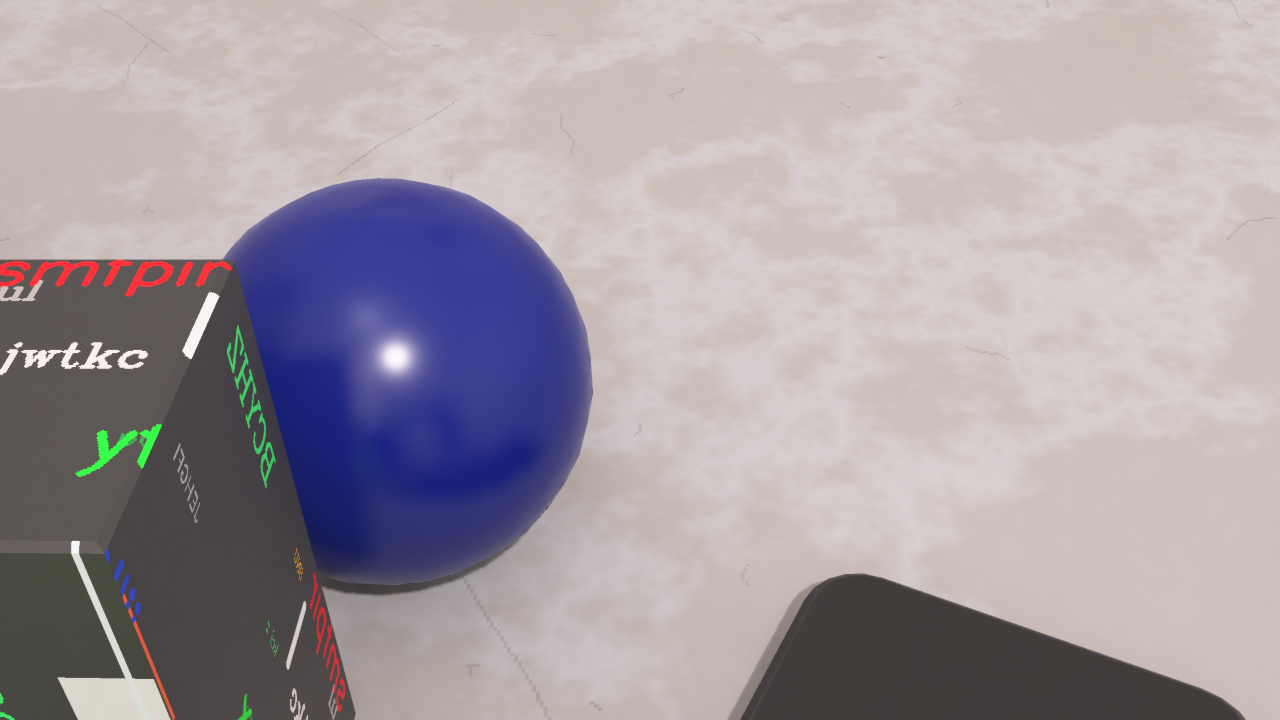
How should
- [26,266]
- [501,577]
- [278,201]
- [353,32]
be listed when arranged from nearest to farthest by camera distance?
[26,266], [501,577], [278,201], [353,32]

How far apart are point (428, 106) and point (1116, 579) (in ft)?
0.71

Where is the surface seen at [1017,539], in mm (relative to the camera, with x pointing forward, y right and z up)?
(242, 66, -32)

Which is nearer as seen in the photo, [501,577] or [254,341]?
[254,341]

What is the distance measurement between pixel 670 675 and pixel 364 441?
65mm

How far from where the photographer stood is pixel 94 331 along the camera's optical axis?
0.492 ft

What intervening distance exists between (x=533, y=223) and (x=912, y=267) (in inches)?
3.45

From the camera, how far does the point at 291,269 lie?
0.660ft

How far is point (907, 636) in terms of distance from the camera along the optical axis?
8.53 inches

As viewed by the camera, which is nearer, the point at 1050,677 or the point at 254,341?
the point at 254,341

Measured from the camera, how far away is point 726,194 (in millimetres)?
329

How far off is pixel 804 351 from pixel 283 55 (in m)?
0.19

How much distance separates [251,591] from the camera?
167 mm

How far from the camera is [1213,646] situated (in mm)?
224

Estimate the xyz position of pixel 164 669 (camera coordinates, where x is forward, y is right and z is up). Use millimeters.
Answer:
(140, -48, -31)

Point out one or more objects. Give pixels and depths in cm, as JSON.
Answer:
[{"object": "ball", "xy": [414, 374], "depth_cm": 19.6}]

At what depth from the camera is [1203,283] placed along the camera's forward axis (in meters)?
0.30

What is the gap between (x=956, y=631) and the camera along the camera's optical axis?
217 mm
